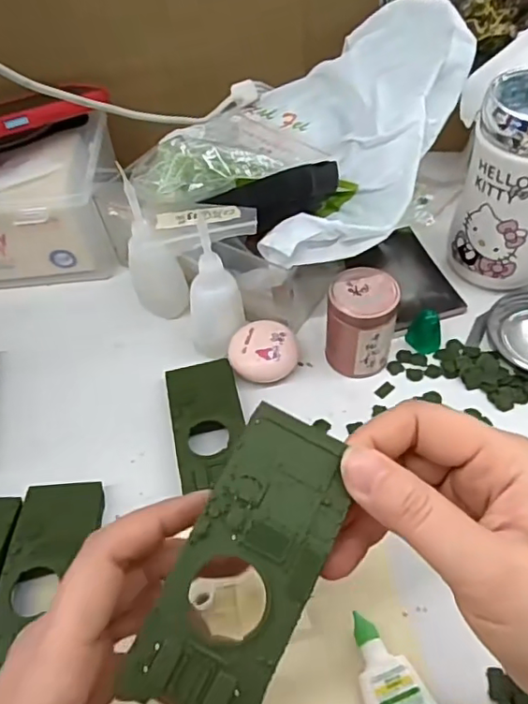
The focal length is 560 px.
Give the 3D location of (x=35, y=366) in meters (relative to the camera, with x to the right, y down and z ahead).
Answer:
(-0.171, 0.011, 0.414)

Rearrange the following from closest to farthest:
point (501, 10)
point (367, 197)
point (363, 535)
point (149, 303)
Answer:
point (363, 535)
point (367, 197)
point (149, 303)
point (501, 10)

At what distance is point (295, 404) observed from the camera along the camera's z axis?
1.225ft

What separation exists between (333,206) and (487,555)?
0.274 meters

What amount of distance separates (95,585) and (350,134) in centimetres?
33.8

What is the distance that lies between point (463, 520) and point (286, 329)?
0.227m

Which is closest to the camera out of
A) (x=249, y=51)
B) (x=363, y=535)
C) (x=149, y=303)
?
(x=363, y=535)

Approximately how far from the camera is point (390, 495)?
0.186m

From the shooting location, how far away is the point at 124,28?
0.501 meters

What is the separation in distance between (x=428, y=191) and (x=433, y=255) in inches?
3.48

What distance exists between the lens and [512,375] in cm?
37.5

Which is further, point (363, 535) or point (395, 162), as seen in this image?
point (395, 162)

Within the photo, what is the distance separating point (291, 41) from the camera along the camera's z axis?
54.1cm

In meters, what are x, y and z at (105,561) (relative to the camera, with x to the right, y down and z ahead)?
(-0.054, 0.072, 0.190)

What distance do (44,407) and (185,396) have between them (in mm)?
104

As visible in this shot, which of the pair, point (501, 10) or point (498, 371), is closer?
point (498, 371)

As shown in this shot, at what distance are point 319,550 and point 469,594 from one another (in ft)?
0.159

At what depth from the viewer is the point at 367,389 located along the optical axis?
38.0 centimetres

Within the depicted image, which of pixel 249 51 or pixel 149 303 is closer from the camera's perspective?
pixel 149 303

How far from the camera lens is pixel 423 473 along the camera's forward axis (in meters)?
0.217

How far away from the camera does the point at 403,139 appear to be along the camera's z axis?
0.380 m

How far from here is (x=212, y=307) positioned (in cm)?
37.3

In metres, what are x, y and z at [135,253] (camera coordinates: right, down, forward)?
(-0.092, -0.071, 0.398)
